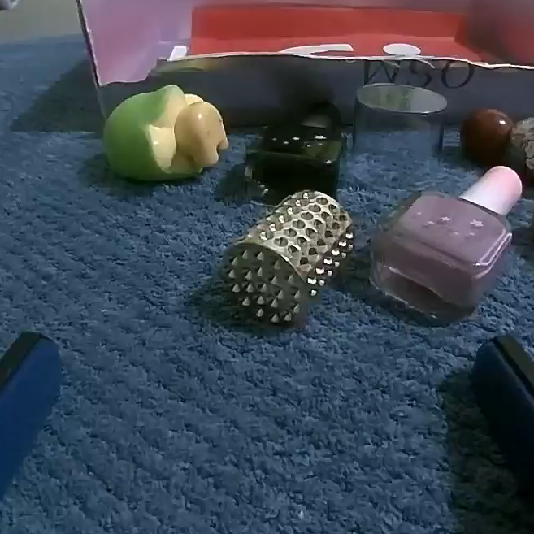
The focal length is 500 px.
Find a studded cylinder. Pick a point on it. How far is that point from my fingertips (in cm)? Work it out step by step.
Where the fingertips would meet: at (262, 327), depth ≈ 13.1 cm
Studded cylinder: at (279, 267), depth ≈ 12.1 cm
Forward = object depth - fingertip depth = 12.1 - 13.1 = -1.0 cm
Right of the fingertips ≈ 0.4 cm
Down from the fingertips ≈ -1.8 cm
Distance = √(forward² + right² + down²) = √((-1.0)² + 0.4² + (-1.8)²) = 2.1 cm
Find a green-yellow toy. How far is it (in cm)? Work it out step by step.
Location: (167, 134)
Edge pixels: (105, 151), (221, 119)
Apparent size = √((221 - 105)² + (151 - 119)²) = 120 px
True size ≈ 4.7 cm
Depth = focal length × true size / apparent size = 500 × 4.7 / 120 = 19.6 cm
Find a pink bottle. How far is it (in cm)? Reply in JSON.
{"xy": [437, 255], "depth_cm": 12.7}
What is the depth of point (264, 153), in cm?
17.7
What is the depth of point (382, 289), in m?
0.138
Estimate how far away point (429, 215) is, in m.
0.139
